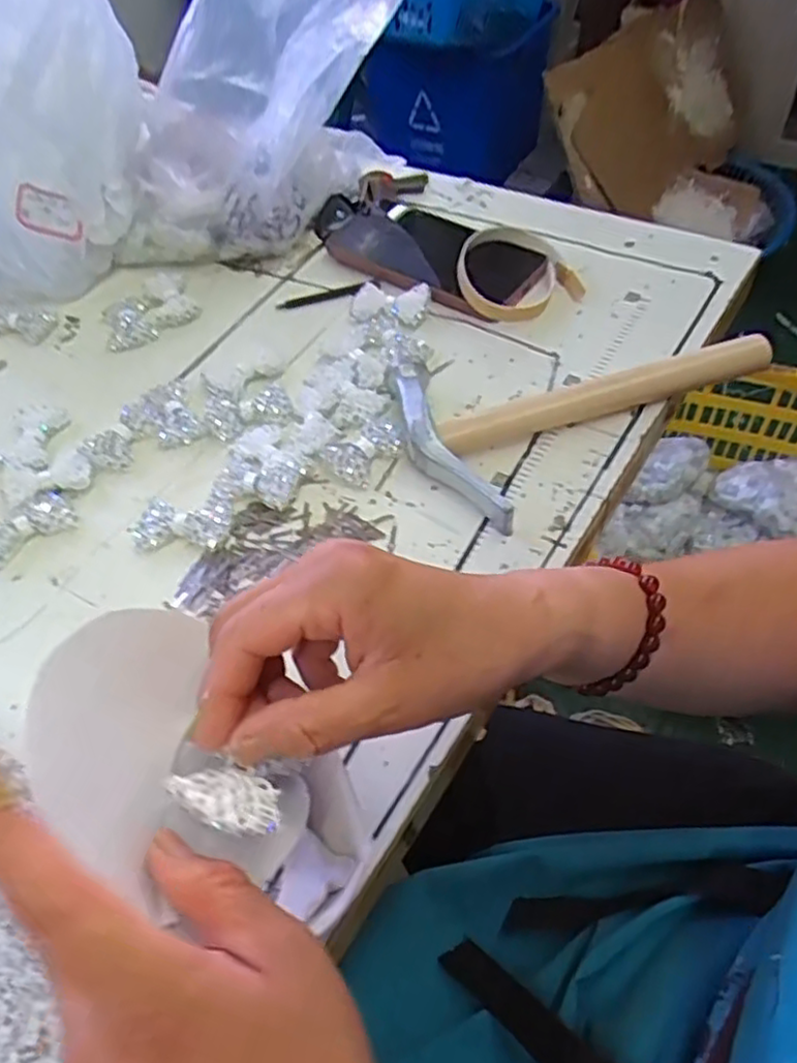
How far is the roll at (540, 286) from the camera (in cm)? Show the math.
Endpoints: (457, 282), (582, 282)
Physical size ≈ 9.2 cm
Size in pixels = 582 - 457 = 125 px
Focal length ≈ 710 px
Depth = focal length · physical size / size in pixels = 710 · 9.2 / 125 = 52.3 cm
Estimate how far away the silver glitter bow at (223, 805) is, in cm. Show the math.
Endpoints: (167, 791), (279, 791)
Physical size ≈ 3.7 cm
Size in pixels = 279 - 167 = 112 px
Depth = focal length · physical size / size in pixels = 710 · 3.7 / 112 = 23.5 cm
